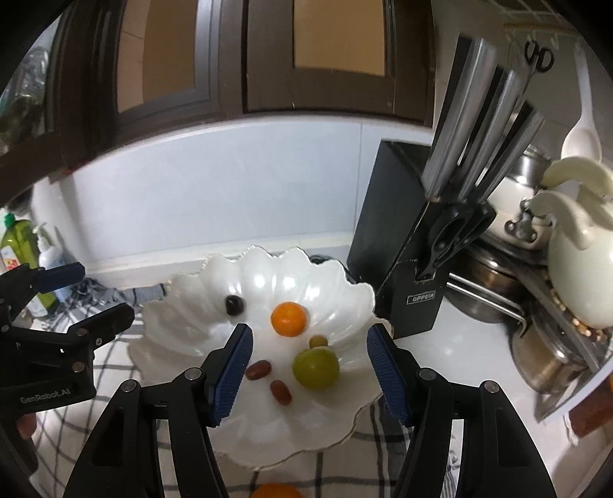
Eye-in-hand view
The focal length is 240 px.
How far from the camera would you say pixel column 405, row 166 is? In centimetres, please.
About 19.1 centimetres.
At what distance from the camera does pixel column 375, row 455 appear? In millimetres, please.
About 169 millimetres.
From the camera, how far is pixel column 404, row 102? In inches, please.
About 13.5 inches.
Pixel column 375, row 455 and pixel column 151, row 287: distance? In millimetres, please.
About 424 millimetres.
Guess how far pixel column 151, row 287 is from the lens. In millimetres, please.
About 357 millimetres.
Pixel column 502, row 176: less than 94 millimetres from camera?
No.
